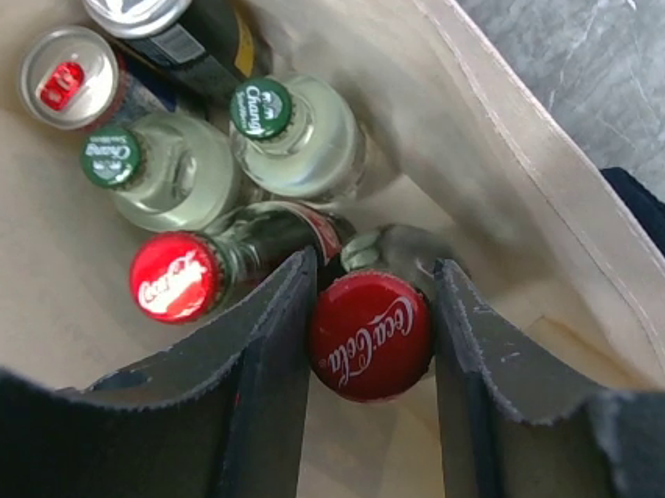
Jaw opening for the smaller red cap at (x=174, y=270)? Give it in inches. 1 in.
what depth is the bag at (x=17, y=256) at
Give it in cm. 24 cm.
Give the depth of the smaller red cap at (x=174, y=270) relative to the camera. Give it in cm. 18 cm.
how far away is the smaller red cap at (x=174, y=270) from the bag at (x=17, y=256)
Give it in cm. 11 cm.
